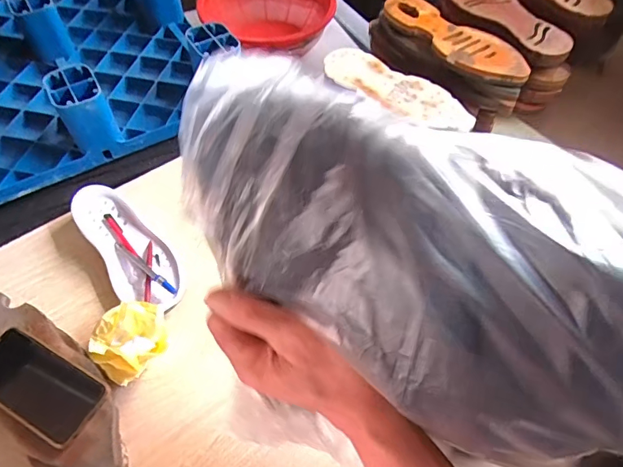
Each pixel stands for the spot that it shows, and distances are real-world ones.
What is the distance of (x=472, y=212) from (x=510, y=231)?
0.067ft

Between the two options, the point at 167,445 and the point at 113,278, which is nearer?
the point at 167,445

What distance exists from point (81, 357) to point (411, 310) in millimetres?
479

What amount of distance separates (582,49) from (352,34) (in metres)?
0.804

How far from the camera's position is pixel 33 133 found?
0.873 metres

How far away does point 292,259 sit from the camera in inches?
10.13

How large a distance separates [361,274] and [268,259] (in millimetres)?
69

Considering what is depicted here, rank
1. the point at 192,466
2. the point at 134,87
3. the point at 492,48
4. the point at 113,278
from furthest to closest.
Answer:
1. the point at 134,87
2. the point at 492,48
3. the point at 113,278
4. the point at 192,466

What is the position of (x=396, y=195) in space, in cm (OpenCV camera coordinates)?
(4.1, -1.8, 21.4)

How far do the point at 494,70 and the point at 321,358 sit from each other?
623 millimetres

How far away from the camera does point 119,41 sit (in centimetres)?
106.3

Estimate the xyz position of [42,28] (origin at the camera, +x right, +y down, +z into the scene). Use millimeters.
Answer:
(-586, -447, 974)

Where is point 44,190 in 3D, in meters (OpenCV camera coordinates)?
(-0.508, -0.081, 0.850)

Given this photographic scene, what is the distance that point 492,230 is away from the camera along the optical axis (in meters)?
0.214

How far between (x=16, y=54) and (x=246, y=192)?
105.3cm

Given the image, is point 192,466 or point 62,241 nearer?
point 192,466

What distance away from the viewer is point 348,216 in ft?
0.733

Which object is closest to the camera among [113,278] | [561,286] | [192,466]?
[561,286]

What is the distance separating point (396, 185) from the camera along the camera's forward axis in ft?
0.704

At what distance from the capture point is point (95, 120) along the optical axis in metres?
0.790

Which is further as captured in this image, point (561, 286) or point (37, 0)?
point (37, 0)

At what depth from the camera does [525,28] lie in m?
0.760

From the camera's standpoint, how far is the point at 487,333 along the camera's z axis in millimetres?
226
